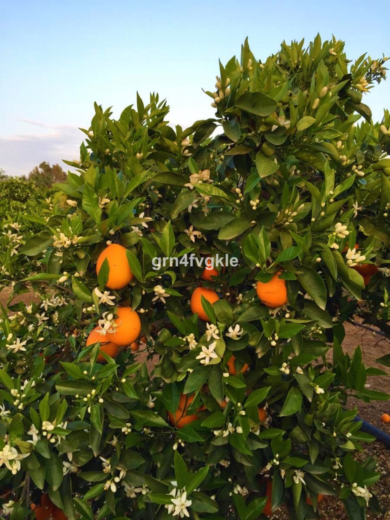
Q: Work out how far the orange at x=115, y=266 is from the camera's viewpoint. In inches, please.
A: 41.0 in or so.
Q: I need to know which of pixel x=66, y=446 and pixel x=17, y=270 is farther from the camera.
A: pixel x=17, y=270
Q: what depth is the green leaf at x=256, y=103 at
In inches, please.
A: Somewhere near 40.7 in.
